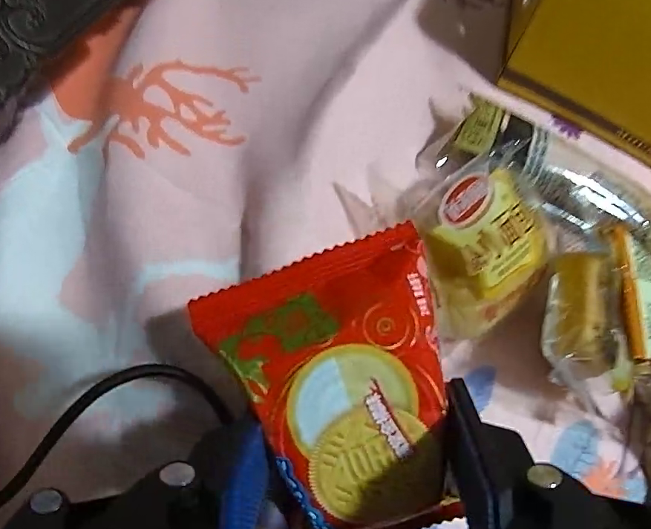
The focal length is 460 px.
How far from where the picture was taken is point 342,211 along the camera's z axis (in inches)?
7.77

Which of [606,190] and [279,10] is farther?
[279,10]

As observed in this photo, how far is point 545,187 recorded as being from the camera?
0.662ft

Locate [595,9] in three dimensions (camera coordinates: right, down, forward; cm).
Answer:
(14.5, -14.2, 18.9)

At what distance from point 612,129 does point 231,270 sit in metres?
0.256

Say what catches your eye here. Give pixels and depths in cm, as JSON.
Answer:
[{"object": "yellow cake packet", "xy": [485, 246], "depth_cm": 16.1}, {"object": "red biscuit packet", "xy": [336, 372], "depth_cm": 10.7}]

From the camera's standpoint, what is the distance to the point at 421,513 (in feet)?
0.320

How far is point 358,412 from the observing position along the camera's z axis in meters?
0.103

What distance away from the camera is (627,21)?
0.186 m

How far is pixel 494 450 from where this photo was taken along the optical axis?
8.3 centimetres

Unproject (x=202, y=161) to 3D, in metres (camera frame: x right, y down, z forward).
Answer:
(-0.057, -0.047, 0.202)

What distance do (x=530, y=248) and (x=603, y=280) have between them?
0.111 ft

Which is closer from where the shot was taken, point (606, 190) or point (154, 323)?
point (154, 323)

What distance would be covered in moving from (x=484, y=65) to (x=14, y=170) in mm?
290

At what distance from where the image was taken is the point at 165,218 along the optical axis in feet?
0.597

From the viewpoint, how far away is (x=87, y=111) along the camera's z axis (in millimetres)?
211

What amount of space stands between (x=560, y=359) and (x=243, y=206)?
0.462ft

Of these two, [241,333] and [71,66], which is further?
[71,66]
